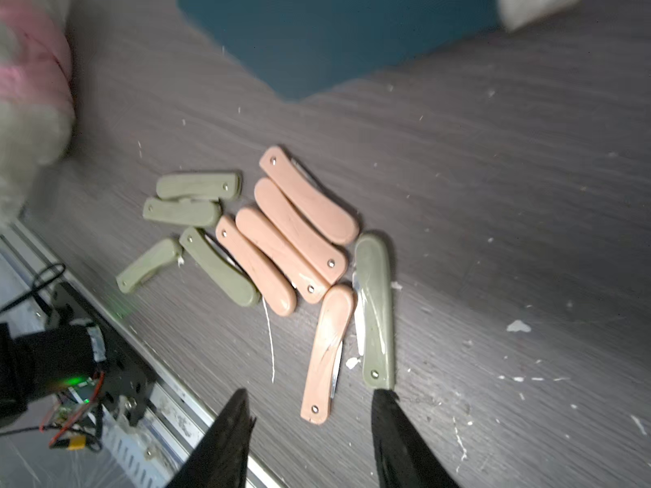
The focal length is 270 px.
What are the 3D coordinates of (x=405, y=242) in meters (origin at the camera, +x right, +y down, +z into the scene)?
(0.054, -0.001, 0.186)

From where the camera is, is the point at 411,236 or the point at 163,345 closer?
the point at 411,236

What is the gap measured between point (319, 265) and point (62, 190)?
0.383m

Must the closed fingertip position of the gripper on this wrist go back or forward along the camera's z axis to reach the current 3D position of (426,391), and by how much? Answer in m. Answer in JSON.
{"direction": "forward", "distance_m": 0.085}

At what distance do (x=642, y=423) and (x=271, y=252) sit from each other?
231 millimetres

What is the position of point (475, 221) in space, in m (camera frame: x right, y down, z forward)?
(0.092, -0.013, 0.170)

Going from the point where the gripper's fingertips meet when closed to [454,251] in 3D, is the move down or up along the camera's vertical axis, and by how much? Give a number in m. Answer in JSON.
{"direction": "up", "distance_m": 0.047}

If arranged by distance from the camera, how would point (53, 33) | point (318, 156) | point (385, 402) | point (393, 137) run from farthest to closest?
point (53, 33)
point (318, 156)
point (393, 137)
point (385, 402)

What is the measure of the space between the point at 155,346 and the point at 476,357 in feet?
0.965

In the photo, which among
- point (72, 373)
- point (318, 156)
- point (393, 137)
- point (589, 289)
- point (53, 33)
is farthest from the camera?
point (53, 33)

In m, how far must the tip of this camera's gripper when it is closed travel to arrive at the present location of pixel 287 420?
0.153

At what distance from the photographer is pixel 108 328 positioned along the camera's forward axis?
30.1 centimetres

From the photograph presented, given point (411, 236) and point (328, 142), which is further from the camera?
point (328, 142)

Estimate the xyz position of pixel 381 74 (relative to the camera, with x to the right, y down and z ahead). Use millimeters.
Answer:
(39, -111, 193)

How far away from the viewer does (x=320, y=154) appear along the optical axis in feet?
0.695

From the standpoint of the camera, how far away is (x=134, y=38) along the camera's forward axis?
29.9cm

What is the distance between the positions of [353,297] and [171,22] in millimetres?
313

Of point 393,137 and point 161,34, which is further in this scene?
point 161,34

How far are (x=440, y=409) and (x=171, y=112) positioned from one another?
33.7 cm

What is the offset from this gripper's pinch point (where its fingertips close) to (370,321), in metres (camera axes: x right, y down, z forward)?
(0.032, -0.002, 0.091)

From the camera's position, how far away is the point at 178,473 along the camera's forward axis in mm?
65

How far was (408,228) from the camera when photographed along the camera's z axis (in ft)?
0.609

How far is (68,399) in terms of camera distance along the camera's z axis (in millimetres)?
290

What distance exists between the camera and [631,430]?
0.142 m

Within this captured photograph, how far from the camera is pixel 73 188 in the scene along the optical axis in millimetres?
342

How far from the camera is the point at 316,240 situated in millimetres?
202

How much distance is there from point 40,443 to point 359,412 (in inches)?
19.02
